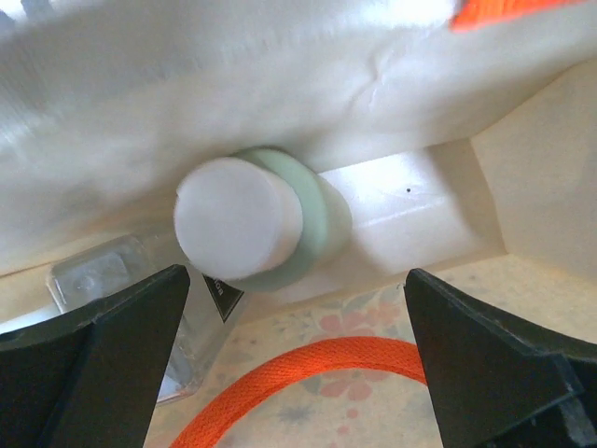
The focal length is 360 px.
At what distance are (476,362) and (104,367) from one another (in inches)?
3.65

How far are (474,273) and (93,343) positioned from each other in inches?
9.65

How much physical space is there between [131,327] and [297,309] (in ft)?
0.652

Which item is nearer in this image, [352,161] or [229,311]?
[229,311]

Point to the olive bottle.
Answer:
(322, 219)

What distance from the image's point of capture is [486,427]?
8.4 centimetres

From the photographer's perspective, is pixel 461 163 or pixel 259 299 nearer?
pixel 461 163

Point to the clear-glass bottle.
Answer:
(113, 271)

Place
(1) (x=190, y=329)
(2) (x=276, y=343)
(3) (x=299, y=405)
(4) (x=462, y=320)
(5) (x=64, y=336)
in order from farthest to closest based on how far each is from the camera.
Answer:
(2) (x=276, y=343) > (3) (x=299, y=405) > (1) (x=190, y=329) > (4) (x=462, y=320) > (5) (x=64, y=336)

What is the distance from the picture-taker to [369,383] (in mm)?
200

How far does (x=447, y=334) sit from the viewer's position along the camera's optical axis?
107 mm

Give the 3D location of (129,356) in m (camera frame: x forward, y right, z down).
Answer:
(0.102, -0.049, 0.036)

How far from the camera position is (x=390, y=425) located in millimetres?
174

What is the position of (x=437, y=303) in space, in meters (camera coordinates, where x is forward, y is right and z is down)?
(0.114, 0.043, 0.024)

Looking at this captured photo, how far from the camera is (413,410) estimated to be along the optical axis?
0.579ft

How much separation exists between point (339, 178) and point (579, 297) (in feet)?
0.560

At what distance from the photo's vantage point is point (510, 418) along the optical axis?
0.075m

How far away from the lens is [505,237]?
266 millimetres

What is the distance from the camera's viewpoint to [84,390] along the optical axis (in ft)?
0.268
